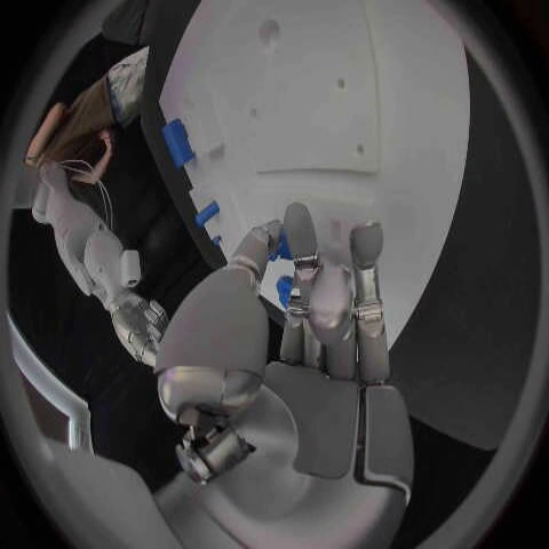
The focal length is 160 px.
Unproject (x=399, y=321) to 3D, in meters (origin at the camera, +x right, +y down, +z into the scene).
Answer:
(0.120, 0.037, 0.126)

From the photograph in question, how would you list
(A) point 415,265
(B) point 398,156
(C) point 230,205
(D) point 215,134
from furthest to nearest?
1. (C) point 230,205
2. (D) point 215,134
3. (A) point 415,265
4. (B) point 398,156

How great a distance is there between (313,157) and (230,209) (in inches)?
5.55

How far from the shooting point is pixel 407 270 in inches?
3.85

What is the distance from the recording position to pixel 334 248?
127 mm

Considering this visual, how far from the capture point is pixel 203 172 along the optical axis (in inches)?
7.74

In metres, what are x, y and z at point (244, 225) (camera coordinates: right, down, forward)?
(-0.045, -0.054, 0.205)

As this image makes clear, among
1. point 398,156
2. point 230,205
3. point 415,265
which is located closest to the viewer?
point 398,156

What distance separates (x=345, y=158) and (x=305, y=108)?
0.037m

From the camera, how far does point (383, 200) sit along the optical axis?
0.086 metres

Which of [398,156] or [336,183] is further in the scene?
[336,183]

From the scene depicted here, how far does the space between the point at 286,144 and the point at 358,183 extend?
0.185 feet

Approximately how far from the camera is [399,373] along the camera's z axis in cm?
17.2

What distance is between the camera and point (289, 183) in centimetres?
12.3

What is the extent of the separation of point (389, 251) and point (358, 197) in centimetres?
4.1

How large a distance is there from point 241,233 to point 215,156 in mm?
93

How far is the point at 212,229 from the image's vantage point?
0.286 m

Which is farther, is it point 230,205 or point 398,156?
point 230,205

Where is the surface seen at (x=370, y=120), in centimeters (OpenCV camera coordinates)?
(5.0, -6.8, 6.1)

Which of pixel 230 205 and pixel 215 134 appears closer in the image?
pixel 215 134

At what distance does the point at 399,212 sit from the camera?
83mm

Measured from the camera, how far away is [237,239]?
24.1 centimetres

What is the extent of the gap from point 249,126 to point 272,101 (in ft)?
0.102
